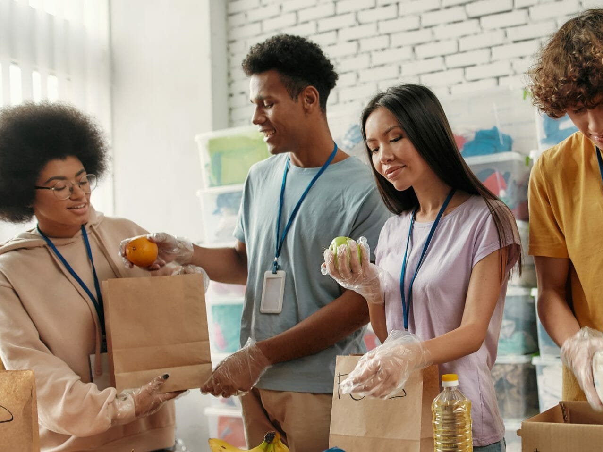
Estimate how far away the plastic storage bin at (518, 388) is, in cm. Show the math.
Edges: (512, 355), (519, 420)
Actual span: about 32.0 cm
Span in pixels = sqrt((519 - 512)^2 + (420 - 355)^2) = 65 px
Focal length: about 680 px
Depth = focal length * actual span / span in pixels = 680 * 32.0 / 65 = 334.8 cm
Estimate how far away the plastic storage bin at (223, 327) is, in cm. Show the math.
Edges: (225, 301), (225, 353)
Actual span: about 30.7 cm
Span in pixels = 353 - 301 = 52 px
Depth = focal length * actual span / span in pixels = 680 * 30.7 / 52 = 401.5 cm
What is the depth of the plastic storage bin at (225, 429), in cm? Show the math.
Edges: (233, 407), (233, 446)
Actual span: about 23.2 cm
Span in pixels = 446 - 407 = 39 px
Depth = focal length * actual span / span in pixels = 680 * 23.2 / 39 = 404.5 cm
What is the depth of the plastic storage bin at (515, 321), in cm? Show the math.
Edges: (518, 287), (517, 355)
Actual span: about 33.5 cm
Span in pixels = sqrt((518 - 517)^2 + (355 - 287)^2) = 68 px
Depth = focal length * actual span / span in pixels = 680 * 33.5 / 68 = 335.0 cm
